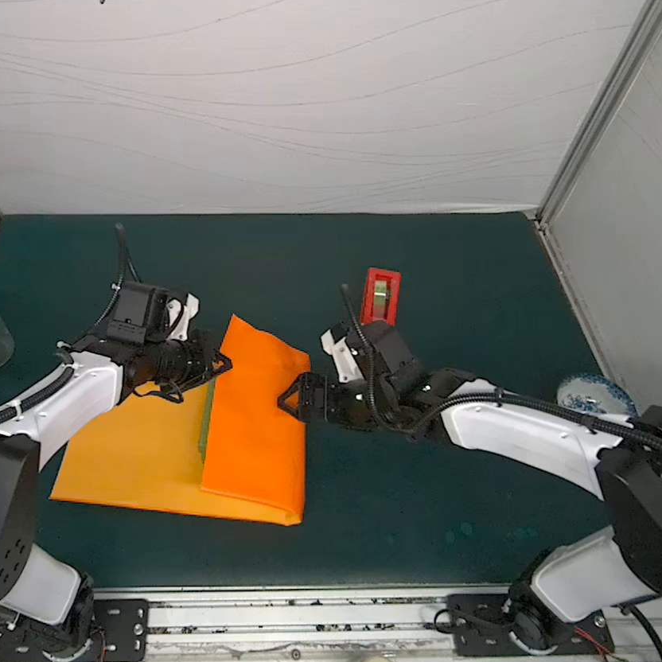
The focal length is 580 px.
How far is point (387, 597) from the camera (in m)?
0.79
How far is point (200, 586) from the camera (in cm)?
80.0
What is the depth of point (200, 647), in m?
0.74
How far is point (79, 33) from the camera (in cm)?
96.4
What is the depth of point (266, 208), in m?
1.23
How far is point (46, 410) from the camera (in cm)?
52.8
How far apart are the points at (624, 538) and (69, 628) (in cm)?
57.9
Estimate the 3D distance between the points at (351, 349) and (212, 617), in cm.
40.5
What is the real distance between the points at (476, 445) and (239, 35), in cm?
71.4
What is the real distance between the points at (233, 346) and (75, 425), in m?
0.37
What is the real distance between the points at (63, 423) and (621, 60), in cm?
105.6
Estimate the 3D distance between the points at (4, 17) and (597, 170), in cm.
110.8
